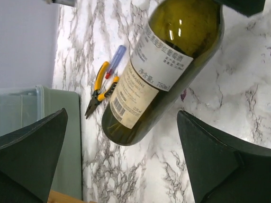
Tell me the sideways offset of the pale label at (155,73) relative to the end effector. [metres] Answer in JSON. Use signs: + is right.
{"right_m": 0.031}
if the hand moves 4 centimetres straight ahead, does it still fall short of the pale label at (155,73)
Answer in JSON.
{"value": true}
